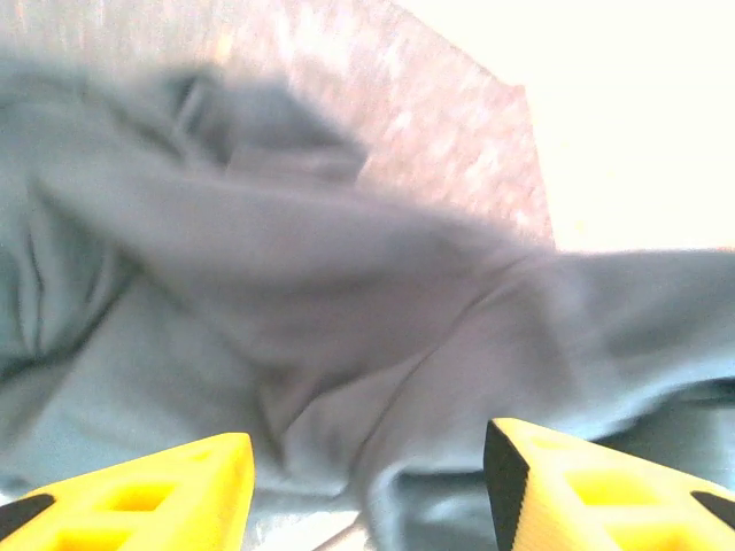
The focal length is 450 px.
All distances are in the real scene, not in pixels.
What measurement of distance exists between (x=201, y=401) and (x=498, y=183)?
51.2cm

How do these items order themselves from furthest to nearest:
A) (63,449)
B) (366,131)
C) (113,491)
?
(366,131), (63,449), (113,491)

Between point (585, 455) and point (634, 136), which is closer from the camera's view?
point (585, 455)

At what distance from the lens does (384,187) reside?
44.4 centimetres

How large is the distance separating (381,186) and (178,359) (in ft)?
0.91

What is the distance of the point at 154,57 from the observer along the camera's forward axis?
29.8cm

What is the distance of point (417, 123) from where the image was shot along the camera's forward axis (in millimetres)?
499

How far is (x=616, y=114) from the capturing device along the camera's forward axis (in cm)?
69.9

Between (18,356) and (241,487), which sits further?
(18,356)

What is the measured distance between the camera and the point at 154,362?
216 millimetres

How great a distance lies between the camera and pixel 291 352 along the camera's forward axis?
0.23 m

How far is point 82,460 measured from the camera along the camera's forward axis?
0.652 ft

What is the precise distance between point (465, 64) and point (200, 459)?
0.63 meters

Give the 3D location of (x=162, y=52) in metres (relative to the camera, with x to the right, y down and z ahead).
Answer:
(-0.135, -0.152, 0.303)

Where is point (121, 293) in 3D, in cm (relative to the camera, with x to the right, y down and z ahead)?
(-11.8, 0.8, 22.1)

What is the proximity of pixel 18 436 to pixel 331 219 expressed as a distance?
0.541 ft

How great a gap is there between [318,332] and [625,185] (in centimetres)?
66.2

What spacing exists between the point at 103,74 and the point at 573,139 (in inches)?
27.65

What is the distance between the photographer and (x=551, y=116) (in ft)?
2.51

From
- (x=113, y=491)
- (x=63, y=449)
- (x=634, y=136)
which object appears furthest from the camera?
(x=634, y=136)

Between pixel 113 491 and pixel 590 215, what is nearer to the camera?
pixel 113 491

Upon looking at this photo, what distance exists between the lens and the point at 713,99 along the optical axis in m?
0.61

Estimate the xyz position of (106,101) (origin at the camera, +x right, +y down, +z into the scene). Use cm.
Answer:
(-15.2, -10.4, 26.7)
